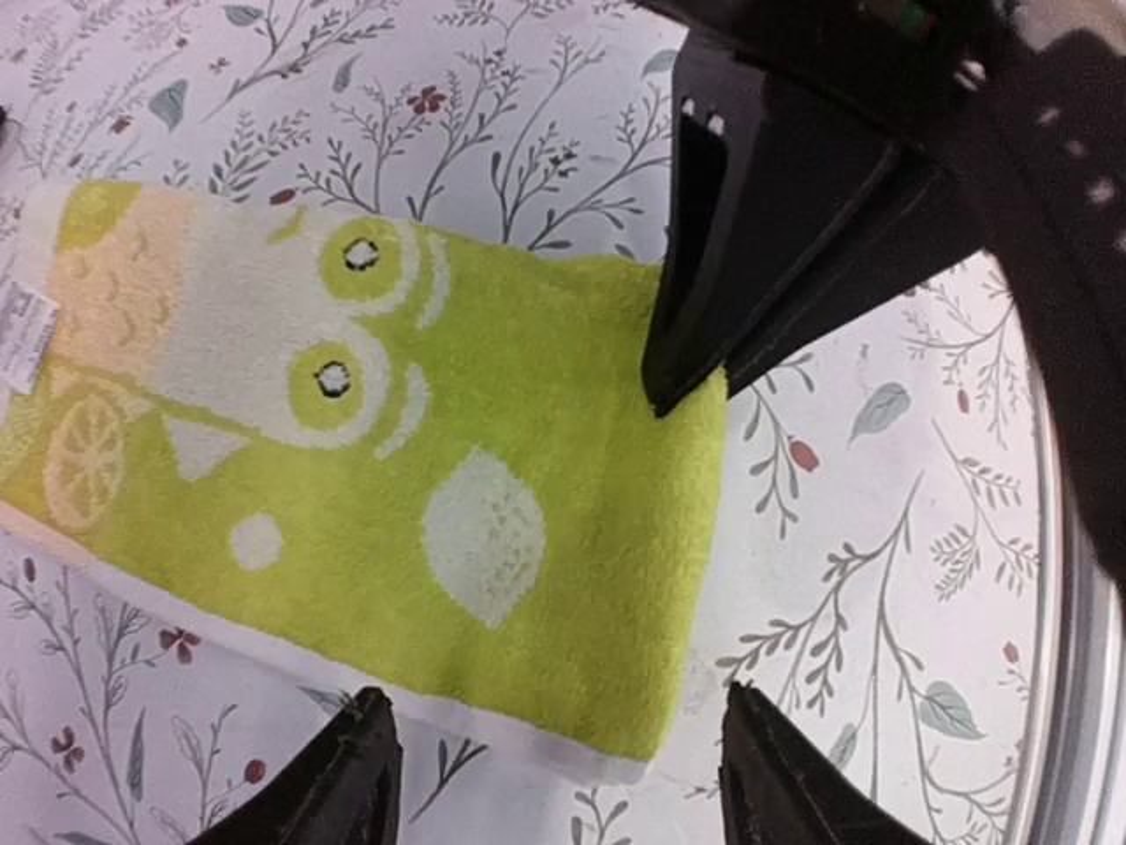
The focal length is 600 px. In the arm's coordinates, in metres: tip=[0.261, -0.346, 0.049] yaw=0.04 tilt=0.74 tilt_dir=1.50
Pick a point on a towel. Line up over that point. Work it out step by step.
Towel: pixel (365, 444)
Where the gripper would land: (546, 687)
Offset right in the picture ≈ -0.045 m
Offset up in the picture ≈ 0.058 m
Picture right, in the arm's axes = (cos(yaw), sin(yaw)) = (cos(0.04), sin(0.04)) = (0.999, 0.040)
Picture up, in the arm's axes = (-sin(yaw), cos(yaw)) = (-0.040, 0.999)
Move = offset right × picture right + offset up × picture up = -0.045 × (0.999, 0.040) + 0.058 × (-0.040, 0.999) = (-0.047, 0.056) m
Target = tip + move = (0.261, -0.346) + (-0.047, 0.056) = (0.214, -0.290) m
Length of the move = √((-0.047)² + 0.056²) = 0.073 m
Lined up to begin with (within 0.02 m)? 0.073 ≥ 0.02, so no
